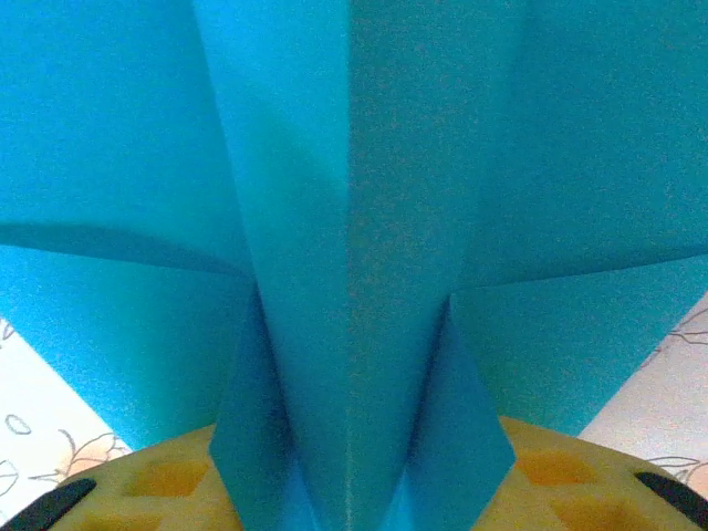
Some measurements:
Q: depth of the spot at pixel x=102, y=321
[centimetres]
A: Roughly 7.8 centimetres.
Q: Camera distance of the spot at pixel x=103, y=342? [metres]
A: Roughly 0.078 metres.
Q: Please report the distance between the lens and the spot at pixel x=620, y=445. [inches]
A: Roughly 3.6 inches.
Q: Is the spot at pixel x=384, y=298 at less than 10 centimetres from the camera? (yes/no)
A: Yes.
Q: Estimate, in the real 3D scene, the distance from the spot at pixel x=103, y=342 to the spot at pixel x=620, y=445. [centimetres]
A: Roughly 10.7 centimetres.
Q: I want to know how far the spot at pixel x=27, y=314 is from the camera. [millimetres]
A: Roughly 79 millimetres.
